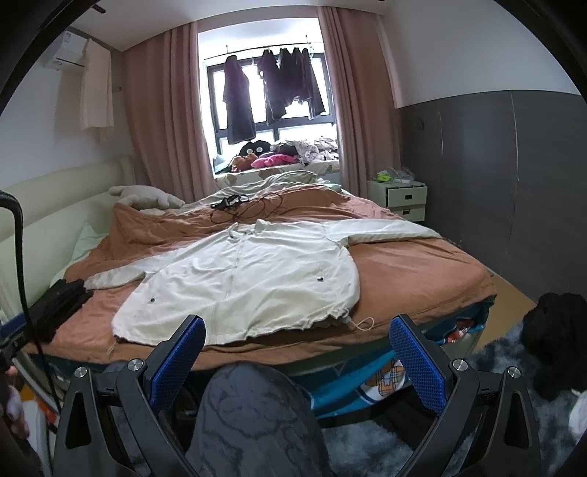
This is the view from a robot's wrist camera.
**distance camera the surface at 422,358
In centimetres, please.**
Its depth is about 7.5 cm.

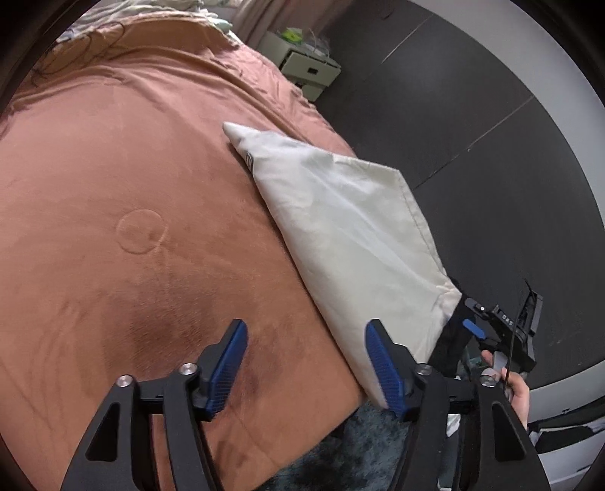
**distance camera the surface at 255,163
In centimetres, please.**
Its depth is about 27.5 cm.

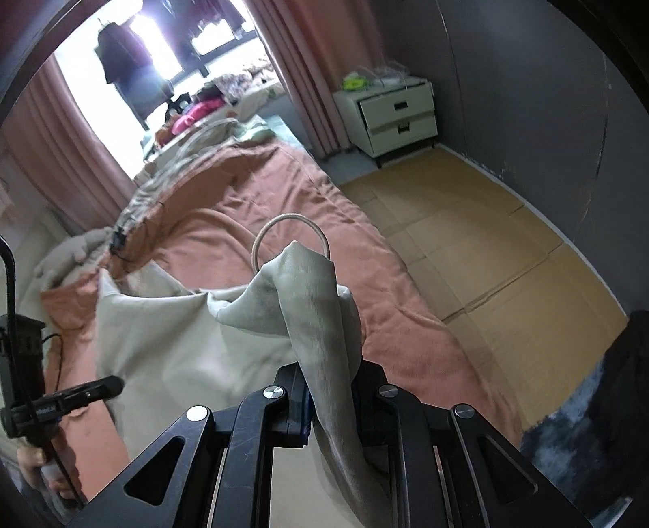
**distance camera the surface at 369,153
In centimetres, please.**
Its depth is about 121.0 cm.

